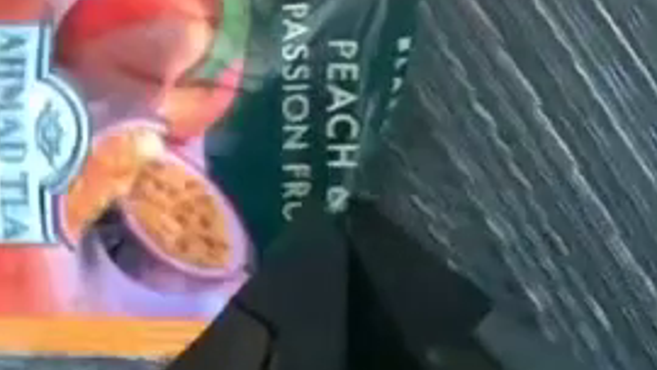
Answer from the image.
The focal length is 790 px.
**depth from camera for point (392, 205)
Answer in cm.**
12.3 cm

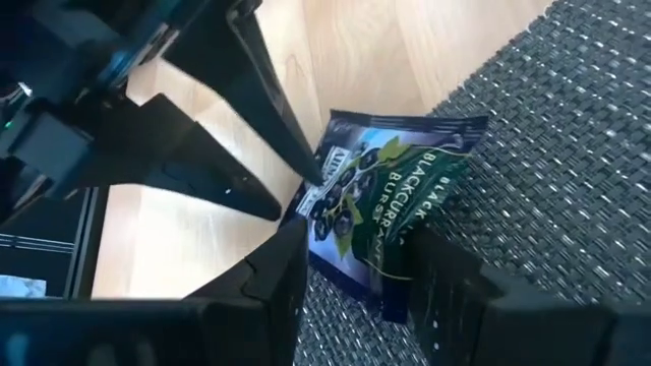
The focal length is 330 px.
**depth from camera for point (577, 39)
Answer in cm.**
10.8 cm

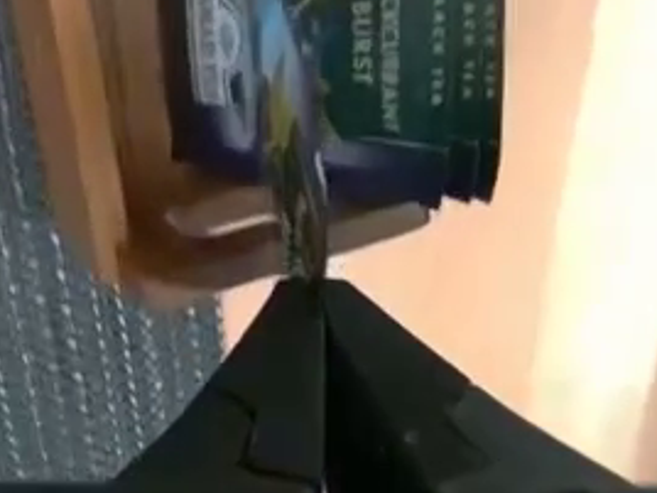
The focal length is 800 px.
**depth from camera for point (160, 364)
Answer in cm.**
23.2 cm

